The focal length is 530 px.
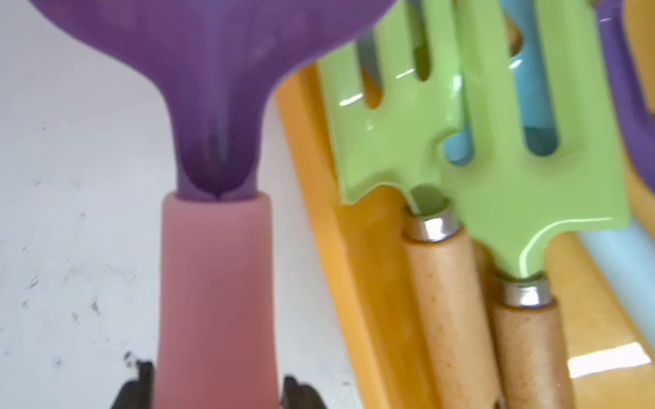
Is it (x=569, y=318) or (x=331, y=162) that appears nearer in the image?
(x=331, y=162)

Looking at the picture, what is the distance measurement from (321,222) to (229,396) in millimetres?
87

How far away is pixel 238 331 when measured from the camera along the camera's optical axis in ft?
0.262

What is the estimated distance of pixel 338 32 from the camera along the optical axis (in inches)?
3.32

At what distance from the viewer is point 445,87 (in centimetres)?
20.4

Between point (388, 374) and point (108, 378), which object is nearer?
point (388, 374)

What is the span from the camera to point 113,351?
9.74 inches

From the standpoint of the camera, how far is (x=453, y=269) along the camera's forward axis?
0.199 meters

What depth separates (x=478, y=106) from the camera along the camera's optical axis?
0.668ft

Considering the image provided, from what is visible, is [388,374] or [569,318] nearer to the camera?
[388,374]

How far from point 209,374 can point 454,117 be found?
0.154 metres

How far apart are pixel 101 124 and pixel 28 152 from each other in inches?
1.62

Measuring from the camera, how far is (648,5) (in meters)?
0.207

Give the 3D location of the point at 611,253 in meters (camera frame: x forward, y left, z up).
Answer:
(0.210, -0.093, -0.013)

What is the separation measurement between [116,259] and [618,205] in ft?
0.650

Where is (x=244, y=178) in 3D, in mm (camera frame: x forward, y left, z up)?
(84, 14, 4)

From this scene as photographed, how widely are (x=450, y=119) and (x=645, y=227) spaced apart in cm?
7.7

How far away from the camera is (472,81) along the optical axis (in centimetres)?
20.2

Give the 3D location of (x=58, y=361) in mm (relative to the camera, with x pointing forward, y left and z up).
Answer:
(250, 133, -73)

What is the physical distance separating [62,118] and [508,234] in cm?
19.3

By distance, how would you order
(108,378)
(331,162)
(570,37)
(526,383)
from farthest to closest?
1. (108,378)
2. (526,383)
3. (570,37)
4. (331,162)

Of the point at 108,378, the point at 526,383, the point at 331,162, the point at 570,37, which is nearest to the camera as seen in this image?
the point at 331,162

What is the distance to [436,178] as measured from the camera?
0.658 ft
